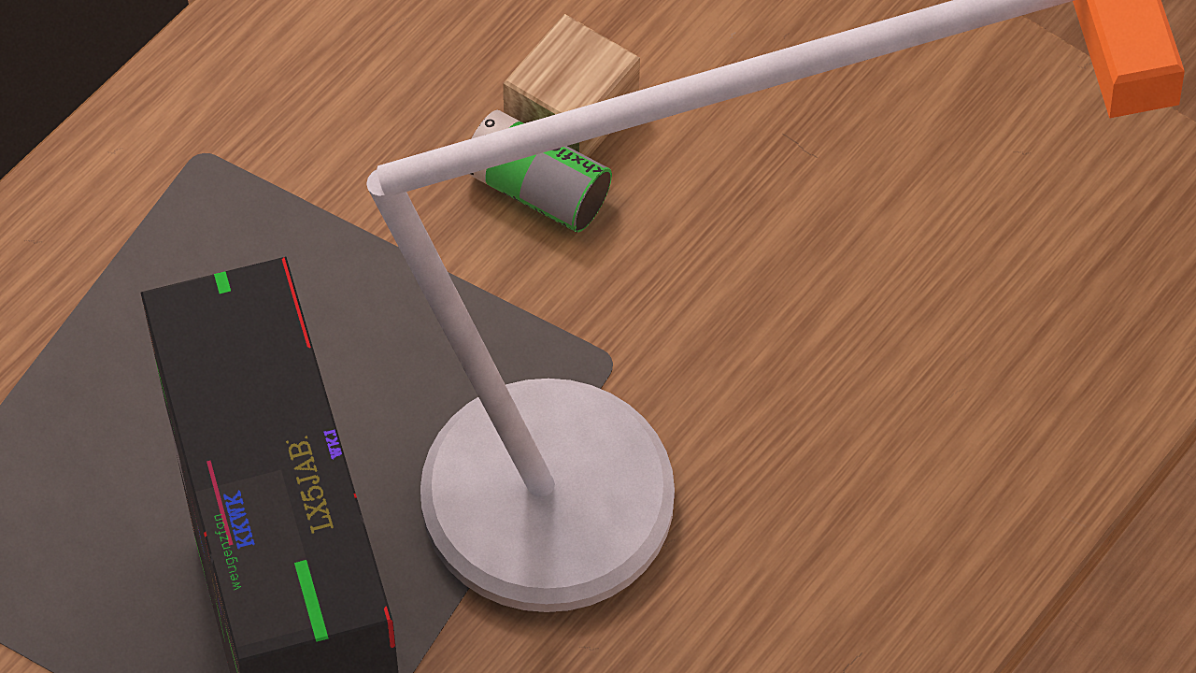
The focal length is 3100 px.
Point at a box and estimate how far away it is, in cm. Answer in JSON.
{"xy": [267, 477], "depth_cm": 112.7}
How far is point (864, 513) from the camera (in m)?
1.36
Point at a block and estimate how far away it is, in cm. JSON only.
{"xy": [570, 76], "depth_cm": 143.3}
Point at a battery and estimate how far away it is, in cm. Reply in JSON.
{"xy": [548, 179], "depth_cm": 141.2}
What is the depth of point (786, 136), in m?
1.46
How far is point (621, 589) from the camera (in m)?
1.33
